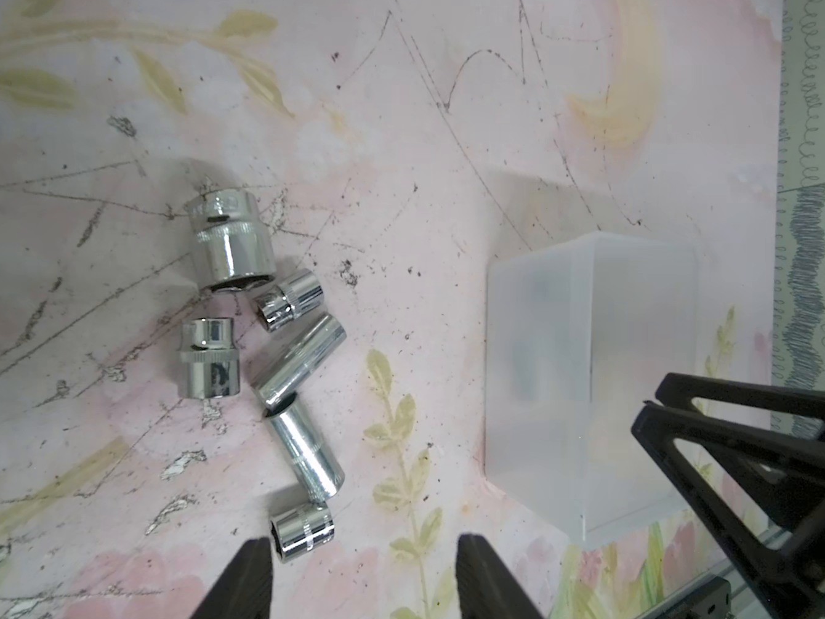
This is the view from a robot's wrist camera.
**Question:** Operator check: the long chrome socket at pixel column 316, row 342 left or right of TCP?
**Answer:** left

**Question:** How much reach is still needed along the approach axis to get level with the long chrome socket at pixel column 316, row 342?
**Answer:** approx. 0.104m

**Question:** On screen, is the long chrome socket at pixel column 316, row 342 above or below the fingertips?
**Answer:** above

